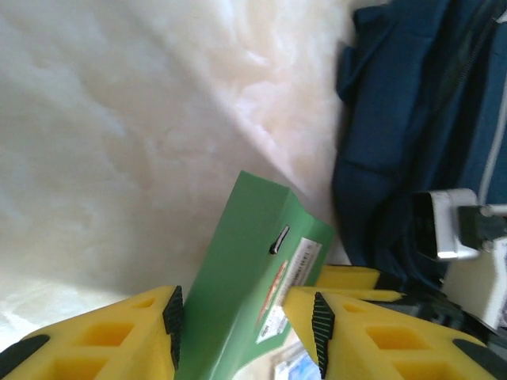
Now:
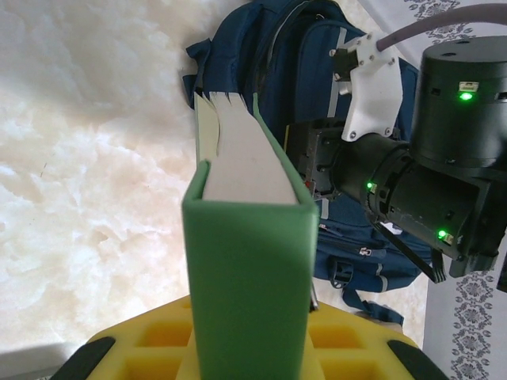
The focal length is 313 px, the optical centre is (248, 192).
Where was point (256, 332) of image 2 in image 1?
moved
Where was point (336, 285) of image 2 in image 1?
hidden
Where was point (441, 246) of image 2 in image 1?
moved
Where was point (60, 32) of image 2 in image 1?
out of view
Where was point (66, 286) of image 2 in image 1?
hidden
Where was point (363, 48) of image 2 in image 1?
moved
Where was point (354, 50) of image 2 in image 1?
moved
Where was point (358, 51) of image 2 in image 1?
moved
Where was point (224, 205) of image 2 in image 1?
moved
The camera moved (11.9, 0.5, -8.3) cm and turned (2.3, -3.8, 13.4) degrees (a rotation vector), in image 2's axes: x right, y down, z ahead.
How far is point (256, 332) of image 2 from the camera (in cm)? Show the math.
Same point in image 1: it moved, so can't triangulate
Depth ~ 4.9 cm
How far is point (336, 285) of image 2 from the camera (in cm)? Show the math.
Same point in image 1: hidden, so can't triangulate
Depth ~ 40.4 cm
